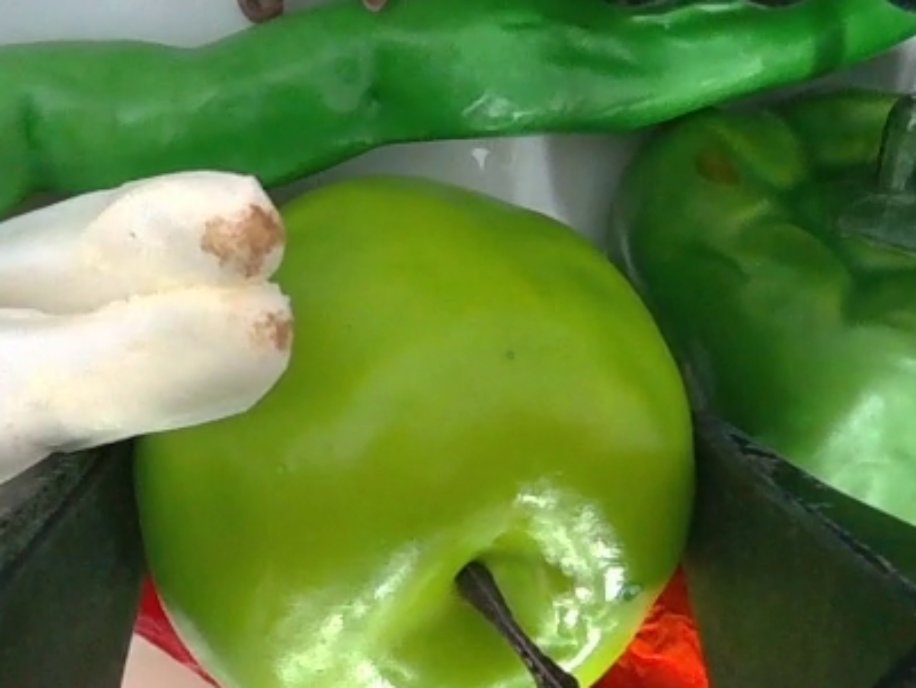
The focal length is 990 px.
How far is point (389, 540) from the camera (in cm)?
10.6
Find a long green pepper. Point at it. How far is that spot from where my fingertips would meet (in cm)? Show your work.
Where the fingertips would meet: at (413, 432), depth ≈ 14.9 cm
Long green pepper: at (55, 117), depth ≈ 12.6 cm
Ahead = object depth - fingertip depth = 12.6 - 14.9 = -2.3 cm
Right of the fingertips ≈ -4.6 cm
Down from the fingertips ≈ -4.3 cm
Distance = sqrt(ahead^2 + right^2 + down^2) = sqrt((-2.3)^2 + (-4.6)^2 + (-4.3)^2) = 6.7 cm
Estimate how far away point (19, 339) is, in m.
0.11
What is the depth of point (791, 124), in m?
0.15
